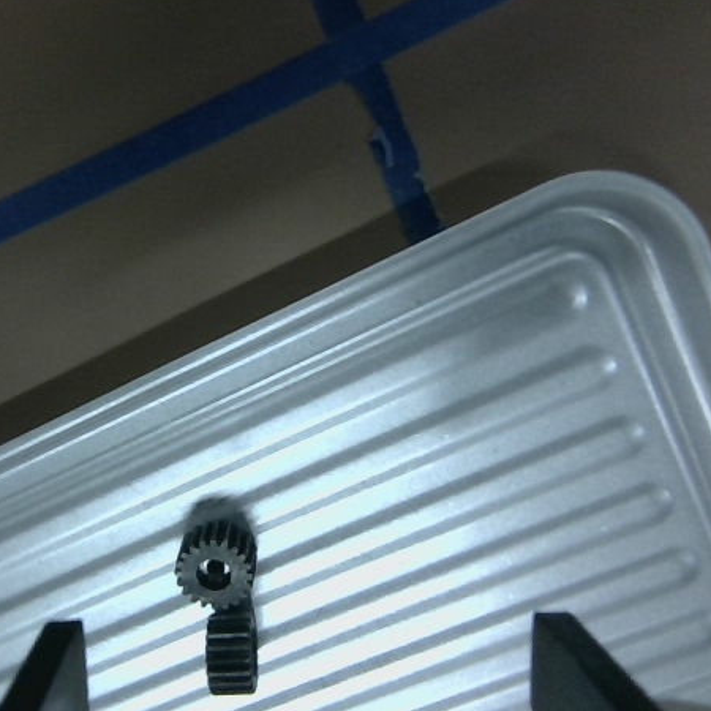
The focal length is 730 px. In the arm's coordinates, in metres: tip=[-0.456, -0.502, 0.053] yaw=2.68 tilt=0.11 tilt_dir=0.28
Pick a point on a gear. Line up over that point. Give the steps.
Gear: pixel (217, 563)
Going straight down, the gripper lands at: (305, 548)
Offset right in the image ≈ -0.024 m
Offset up in the image ≈ -0.002 m
Image right, in the arm's axes = (cos(yaw), sin(yaw)) = (cos(2.68), sin(2.68)) = (-0.895, 0.445)
Image up, in the arm's axes = (-sin(yaw), cos(yaw)) = (-0.445, -0.895)
Move = offset right × image right + offset up × image up = -0.024 × (-0.895, 0.445) + (-0.002) × (-0.445, -0.895) = (0.022, -0.009) m
Goal = tip + move = (-0.456, -0.502) + (0.022, -0.009) = (-0.434, -0.511) m
Length of the move = √(0.022² + (-0.009)²) = 0.024 m
Already lined up (within 0.02 m)? 0.024 ≥ 0.02, so no
